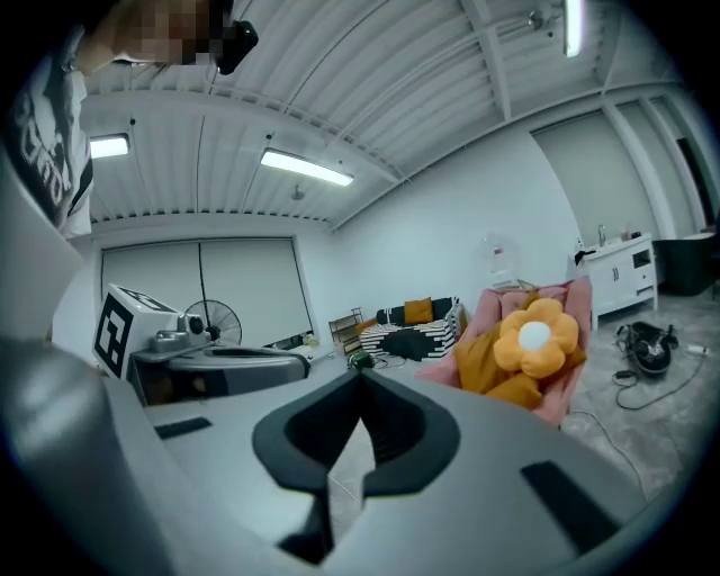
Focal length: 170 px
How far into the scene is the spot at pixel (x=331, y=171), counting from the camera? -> 1.76 m.
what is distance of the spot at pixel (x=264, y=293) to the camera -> 2.67 m.
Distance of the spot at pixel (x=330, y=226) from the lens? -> 3.81 m.
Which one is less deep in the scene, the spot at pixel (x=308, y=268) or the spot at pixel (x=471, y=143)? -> The spot at pixel (x=471, y=143).
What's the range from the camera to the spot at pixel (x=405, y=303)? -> 2.80 m.
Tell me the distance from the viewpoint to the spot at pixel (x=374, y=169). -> 2.12 m.
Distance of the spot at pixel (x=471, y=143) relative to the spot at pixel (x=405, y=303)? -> 2.74 m.
